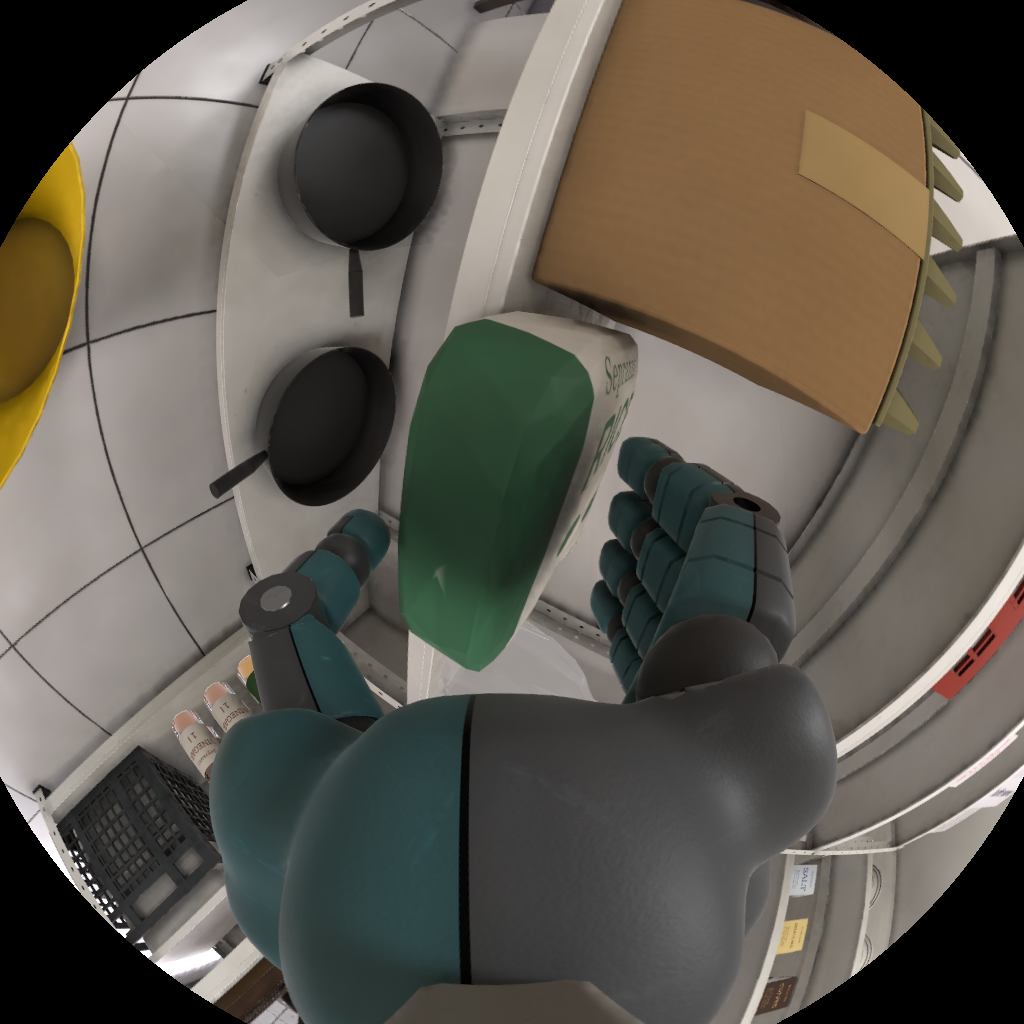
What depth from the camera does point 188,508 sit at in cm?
40.3

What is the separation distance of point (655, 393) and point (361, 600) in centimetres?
105.2

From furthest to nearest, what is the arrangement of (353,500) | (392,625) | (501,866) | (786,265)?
(392,625) > (353,500) > (786,265) > (501,866)

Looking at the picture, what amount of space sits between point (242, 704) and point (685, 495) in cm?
81.4

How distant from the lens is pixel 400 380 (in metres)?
0.665

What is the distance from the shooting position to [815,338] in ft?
0.379

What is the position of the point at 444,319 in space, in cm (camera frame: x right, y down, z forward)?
(-12.5, -35.5, 56.5)

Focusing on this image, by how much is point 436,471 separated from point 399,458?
2.189ft

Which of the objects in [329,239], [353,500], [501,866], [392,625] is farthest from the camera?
[392,625]

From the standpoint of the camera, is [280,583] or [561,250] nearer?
[280,583]

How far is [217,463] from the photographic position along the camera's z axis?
1.422ft

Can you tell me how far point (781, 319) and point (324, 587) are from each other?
0.245 meters

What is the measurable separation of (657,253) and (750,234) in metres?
0.055

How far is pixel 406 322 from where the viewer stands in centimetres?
59.9

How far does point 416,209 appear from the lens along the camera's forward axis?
41.1 cm

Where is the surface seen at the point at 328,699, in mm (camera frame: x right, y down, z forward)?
(-46, 47, 69)

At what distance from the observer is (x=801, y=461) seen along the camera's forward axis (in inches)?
15.90

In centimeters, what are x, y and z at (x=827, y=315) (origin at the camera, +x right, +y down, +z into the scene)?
(16.5, -10.3, 10.6)

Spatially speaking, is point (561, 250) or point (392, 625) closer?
point (561, 250)

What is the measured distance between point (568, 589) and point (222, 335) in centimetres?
75.4

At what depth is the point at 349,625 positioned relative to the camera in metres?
1.050

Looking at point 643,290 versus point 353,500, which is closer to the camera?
point 643,290

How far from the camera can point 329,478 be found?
613 millimetres
